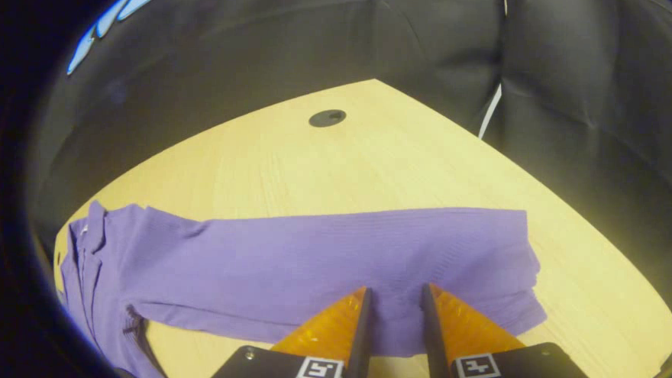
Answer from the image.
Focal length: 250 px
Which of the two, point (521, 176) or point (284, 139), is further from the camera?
point (284, 139)

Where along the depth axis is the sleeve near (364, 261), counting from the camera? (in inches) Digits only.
6.0

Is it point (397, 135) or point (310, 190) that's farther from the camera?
point (397, 135)

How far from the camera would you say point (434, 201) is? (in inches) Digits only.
7.0

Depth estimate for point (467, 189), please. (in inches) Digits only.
7.1

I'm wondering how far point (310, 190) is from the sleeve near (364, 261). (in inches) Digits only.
3.8

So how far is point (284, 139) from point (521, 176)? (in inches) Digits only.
11.0

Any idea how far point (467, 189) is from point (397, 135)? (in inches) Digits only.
4.6

